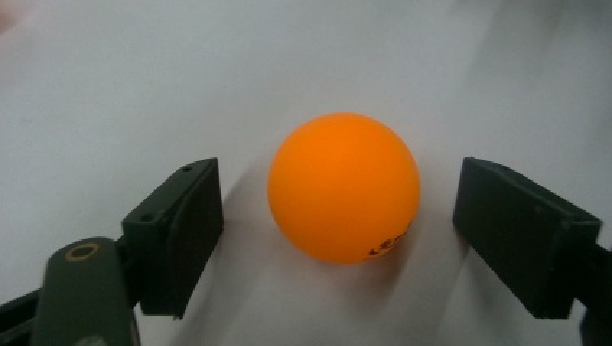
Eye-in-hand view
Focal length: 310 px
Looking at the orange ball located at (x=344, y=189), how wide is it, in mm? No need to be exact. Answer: 37 mm
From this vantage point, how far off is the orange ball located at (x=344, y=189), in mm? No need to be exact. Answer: 68 mm
